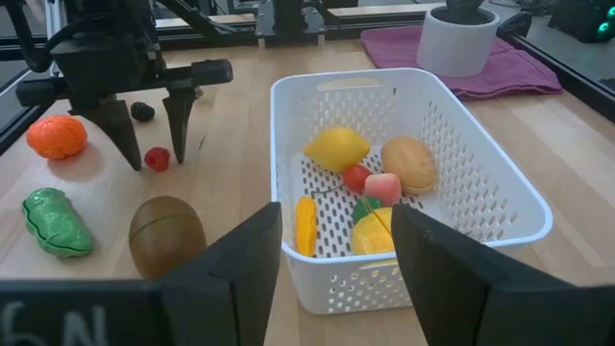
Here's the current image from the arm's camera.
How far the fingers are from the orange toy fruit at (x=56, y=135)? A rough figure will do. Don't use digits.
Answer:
Three hundred sixty-four millimetres
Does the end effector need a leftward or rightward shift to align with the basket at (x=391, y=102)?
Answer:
Right
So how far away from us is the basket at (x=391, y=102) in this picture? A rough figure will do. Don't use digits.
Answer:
Three hundred nine millimetres
